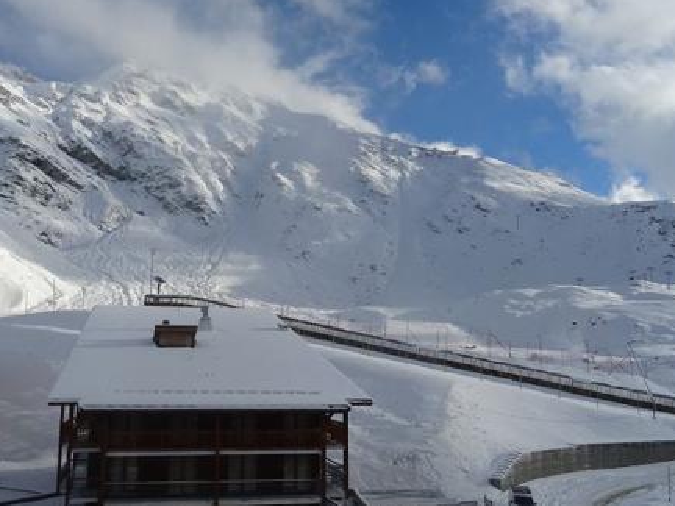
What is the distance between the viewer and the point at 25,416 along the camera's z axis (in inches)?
1792

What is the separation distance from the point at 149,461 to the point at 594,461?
125ft

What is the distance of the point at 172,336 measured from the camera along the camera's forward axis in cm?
3475

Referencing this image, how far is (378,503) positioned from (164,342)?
48.6 feet

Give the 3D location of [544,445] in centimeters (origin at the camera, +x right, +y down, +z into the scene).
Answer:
(1428, 1340, 5282)

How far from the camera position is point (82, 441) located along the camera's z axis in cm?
2970

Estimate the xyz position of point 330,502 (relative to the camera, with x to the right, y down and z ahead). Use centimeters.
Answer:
(-35, 1099, 3270)

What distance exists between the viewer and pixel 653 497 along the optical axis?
48.2 meters

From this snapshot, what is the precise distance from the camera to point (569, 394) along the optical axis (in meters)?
69.7

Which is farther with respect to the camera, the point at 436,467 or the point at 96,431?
the point at 436,467

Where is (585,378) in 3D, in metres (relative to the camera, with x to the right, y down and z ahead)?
(26.44, 13.50, 81.97)

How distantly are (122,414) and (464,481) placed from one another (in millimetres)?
24624

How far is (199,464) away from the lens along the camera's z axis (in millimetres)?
28681

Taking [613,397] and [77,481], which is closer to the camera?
[77,481]

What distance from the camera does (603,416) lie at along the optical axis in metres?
61.9

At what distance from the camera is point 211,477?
28763 millimetres

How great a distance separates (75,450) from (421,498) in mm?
20504

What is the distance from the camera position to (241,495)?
28.7 metres

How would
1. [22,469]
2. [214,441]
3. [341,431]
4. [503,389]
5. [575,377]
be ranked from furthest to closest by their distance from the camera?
1. [575,377]
2. [503,389]
3. [22,469]
4. [341,431]
5. [214,441]

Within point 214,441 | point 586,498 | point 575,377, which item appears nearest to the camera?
point 214,441

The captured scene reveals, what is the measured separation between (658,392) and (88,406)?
2813 inches

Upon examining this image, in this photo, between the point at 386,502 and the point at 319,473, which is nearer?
the point at 319,473

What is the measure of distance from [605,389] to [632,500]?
26.8 metres
